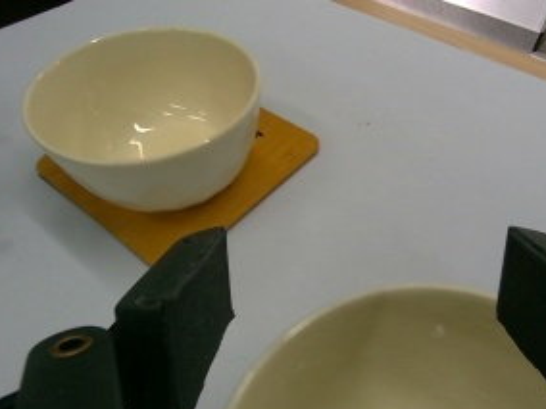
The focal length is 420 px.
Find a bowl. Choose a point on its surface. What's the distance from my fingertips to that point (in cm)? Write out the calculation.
Where the fingertips would meet: pixel (361, 254), depth ≈ 11.2 cm
Bowl: pixel (141, 106), depth ≈ 27.9 cm
Forward = object depth − fingertip depth = 27.9 − 11.2 = 16.7 cm
Right of the fingertips ≈ -13.4 cm
Down from the fingertips ≈ -8.9 cm
Total distance = √(forward² + right² + down²) = √(16.7² + (-13.4)² + (-8.9)²) = 23.2 cm
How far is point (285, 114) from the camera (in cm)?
31.5
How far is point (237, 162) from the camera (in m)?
0.238
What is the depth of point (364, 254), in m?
0.239
